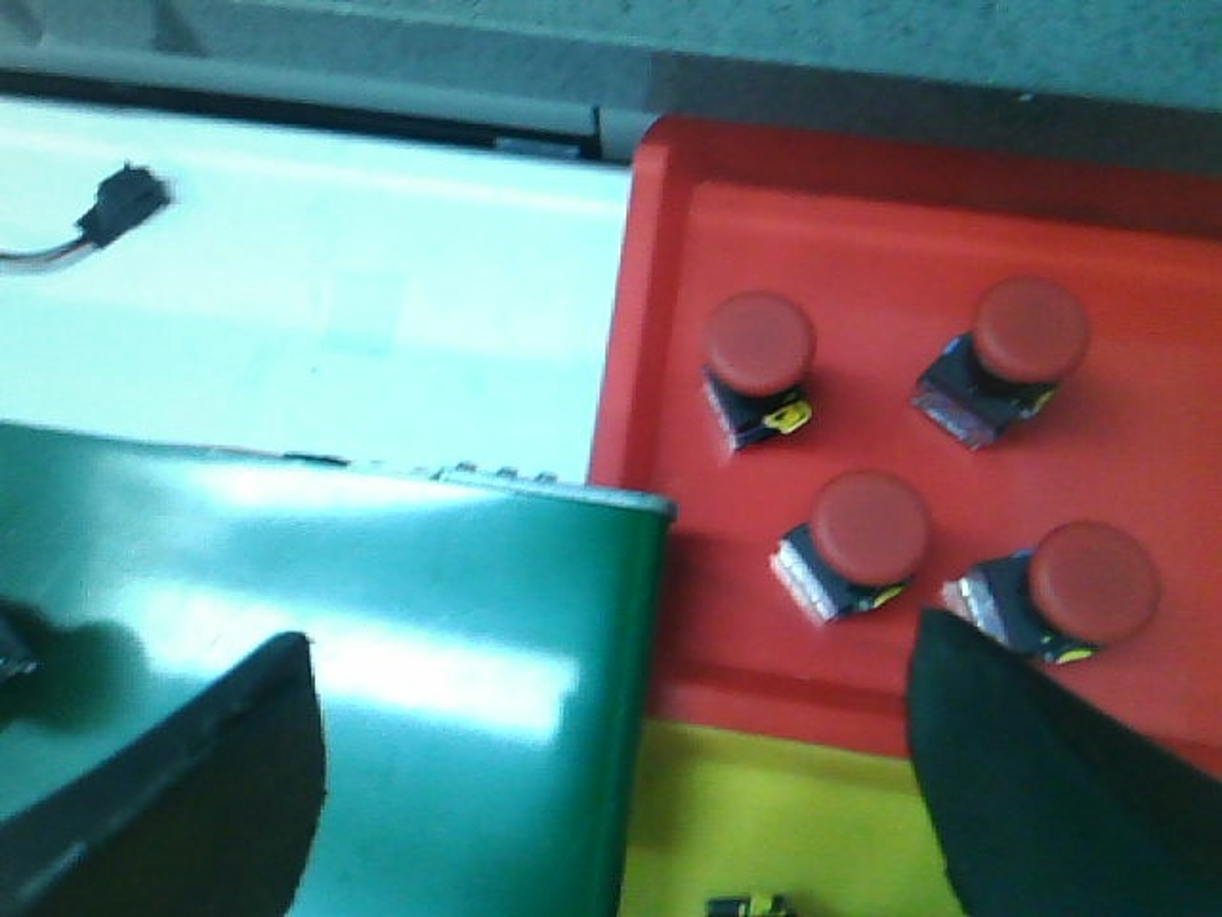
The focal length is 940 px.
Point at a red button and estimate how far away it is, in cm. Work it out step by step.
Pixel: (867, 520)
Edges: (810, 528), (928, 528)
Span in pixels = 928 − 810 = 118 px
Actual span ≈ 3.7 cm
Distance = focal length × actual span / span in pixels = 940 × 3.7 / 118 = 29.5 cm
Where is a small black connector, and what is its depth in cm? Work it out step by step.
Pixel: (134, 195)
Edges: (82, 232), (155, 177)
Span in pixels = √((155 − 82)² + (232 − 177)²) = 91 px
Actual span ≈ 4.0 cm
Distance = focal length × actual span / span in pixels = 940 × 4.0 / 91 = 41.3 cm
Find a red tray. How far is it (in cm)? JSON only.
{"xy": [884, 237], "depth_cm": 41.5}
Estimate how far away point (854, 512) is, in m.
0.301
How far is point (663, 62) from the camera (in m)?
0.344
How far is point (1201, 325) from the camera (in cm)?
39.8
